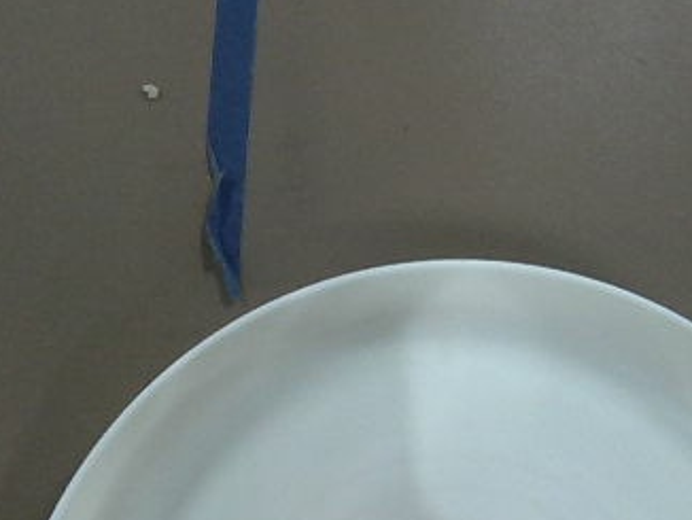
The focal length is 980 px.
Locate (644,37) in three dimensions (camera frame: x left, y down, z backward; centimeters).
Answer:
(-7.0, -5.3, -23.4)

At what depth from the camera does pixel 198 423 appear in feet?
0.679

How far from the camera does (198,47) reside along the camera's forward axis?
9.13 inches

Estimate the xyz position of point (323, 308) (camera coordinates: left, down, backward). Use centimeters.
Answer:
(0.5, 1.0, -20.8)

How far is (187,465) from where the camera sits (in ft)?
0.680

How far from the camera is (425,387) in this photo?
215 mm

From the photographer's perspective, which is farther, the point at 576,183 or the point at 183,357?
the point at 576,183

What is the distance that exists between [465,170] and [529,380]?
0.166 feet

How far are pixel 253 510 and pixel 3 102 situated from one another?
0.110 m

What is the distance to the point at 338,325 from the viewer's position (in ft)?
0.690

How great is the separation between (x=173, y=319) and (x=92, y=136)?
47 millimetres

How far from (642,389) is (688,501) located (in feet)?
0.085

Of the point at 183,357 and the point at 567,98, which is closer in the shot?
the point at 183,357

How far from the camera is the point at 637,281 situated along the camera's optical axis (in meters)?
0.226

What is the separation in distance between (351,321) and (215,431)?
0.122 ft

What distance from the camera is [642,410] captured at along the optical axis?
0.700 ft

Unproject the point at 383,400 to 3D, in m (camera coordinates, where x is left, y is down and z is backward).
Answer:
(-0.008, 0.030, -0.214)

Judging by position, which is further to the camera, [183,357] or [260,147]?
[260,147]

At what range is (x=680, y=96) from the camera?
23.2 cm

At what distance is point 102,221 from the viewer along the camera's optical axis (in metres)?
0.225

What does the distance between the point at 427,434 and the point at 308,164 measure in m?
0.067
